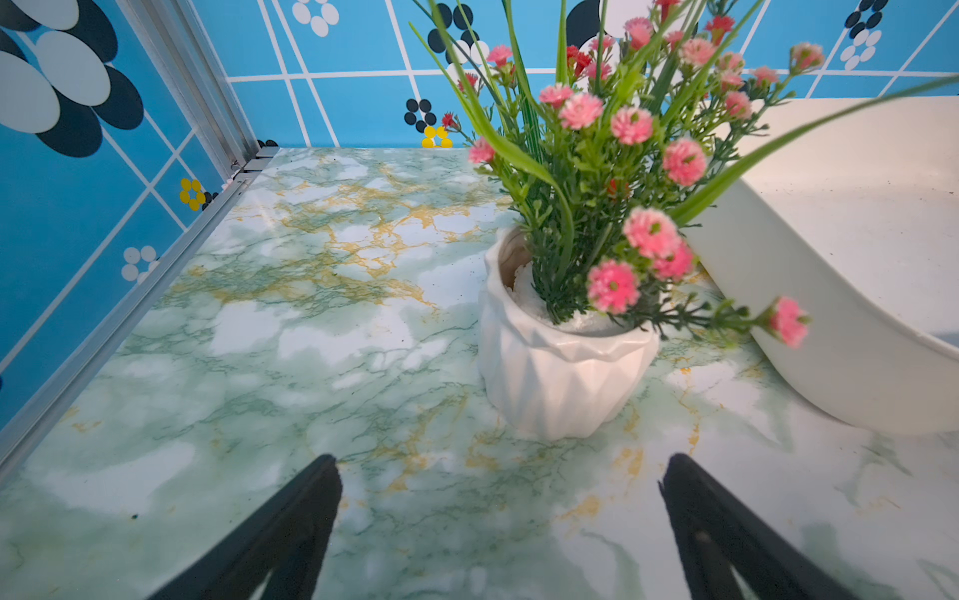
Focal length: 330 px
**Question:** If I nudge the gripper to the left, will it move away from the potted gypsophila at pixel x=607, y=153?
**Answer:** yes

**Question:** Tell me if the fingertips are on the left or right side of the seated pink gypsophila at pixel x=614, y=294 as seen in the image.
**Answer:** left

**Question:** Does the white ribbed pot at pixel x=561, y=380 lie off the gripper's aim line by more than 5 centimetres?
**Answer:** no

